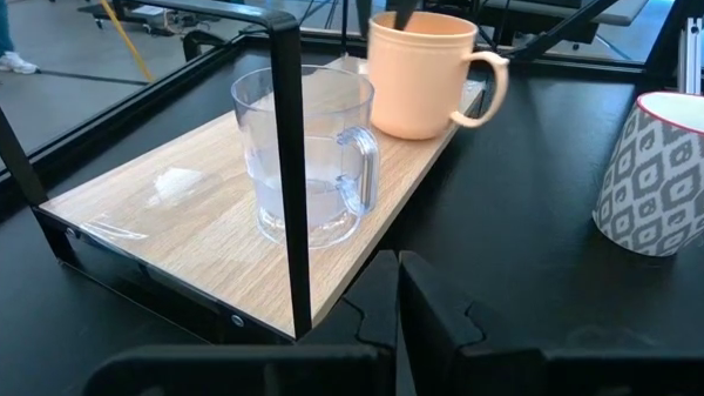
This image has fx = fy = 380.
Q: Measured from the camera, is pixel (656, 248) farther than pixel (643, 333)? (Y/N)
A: Y.
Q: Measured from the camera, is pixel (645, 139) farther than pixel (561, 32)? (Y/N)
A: N.
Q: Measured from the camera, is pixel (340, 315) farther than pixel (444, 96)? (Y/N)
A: N.
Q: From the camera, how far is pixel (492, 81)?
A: About 60.4 cm.
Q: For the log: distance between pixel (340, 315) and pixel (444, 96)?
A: About 25.4 cm.
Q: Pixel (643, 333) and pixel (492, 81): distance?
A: About 46.5 cm.
